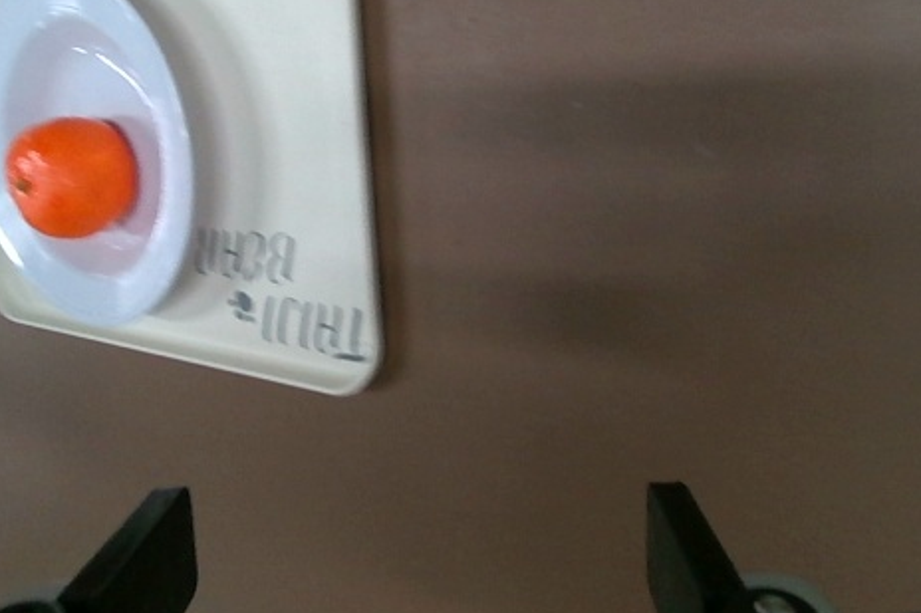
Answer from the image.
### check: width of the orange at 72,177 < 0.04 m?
No

